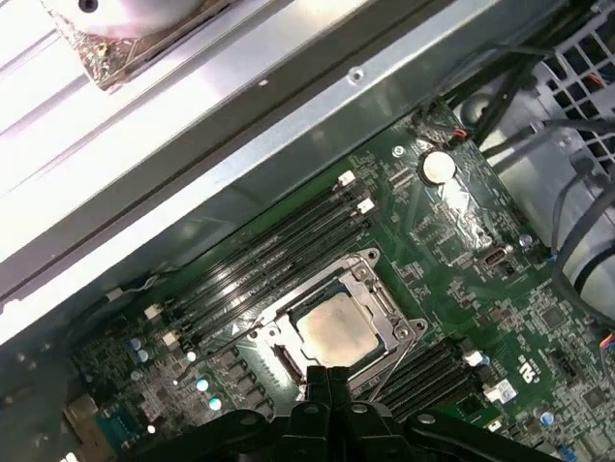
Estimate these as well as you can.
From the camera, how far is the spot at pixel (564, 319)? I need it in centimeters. 24.7 centimeters
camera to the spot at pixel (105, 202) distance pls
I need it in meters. 0.105 meters
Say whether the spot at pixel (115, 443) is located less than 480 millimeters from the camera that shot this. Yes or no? Yes
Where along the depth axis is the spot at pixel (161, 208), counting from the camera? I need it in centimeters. 10.5 centimeters
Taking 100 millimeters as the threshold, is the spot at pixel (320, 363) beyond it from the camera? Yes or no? Yes
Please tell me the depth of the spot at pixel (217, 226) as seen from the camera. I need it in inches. 8.5 inches
